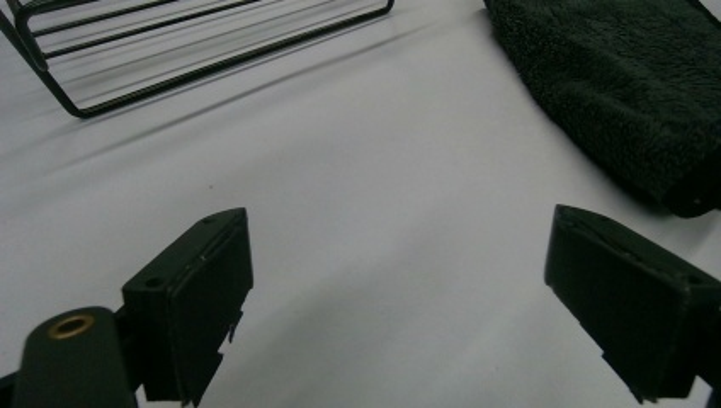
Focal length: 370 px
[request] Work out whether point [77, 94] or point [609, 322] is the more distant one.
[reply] point [77, 94]
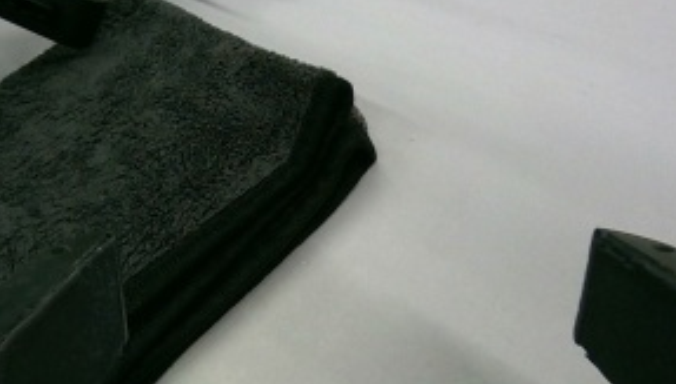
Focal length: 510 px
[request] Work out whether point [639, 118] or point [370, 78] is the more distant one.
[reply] point [370, 78]
